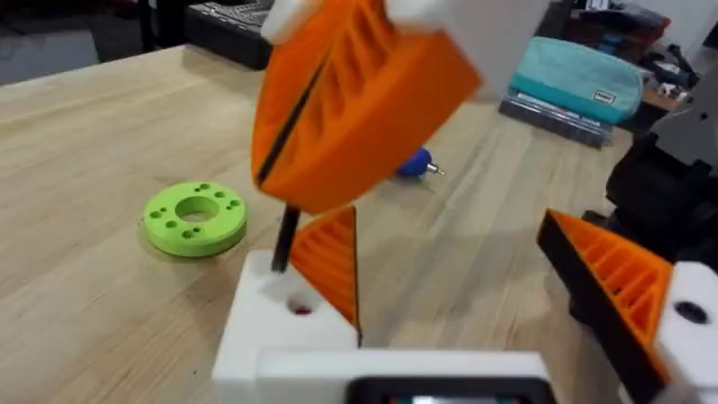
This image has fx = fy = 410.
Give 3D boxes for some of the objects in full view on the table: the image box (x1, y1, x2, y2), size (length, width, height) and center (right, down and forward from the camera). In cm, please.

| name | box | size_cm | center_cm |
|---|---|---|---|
| green round disc | [144, 183, 247, 257] | [8.4, 8.1, 2.1] | [-14.8, 1.9, 37.5] |

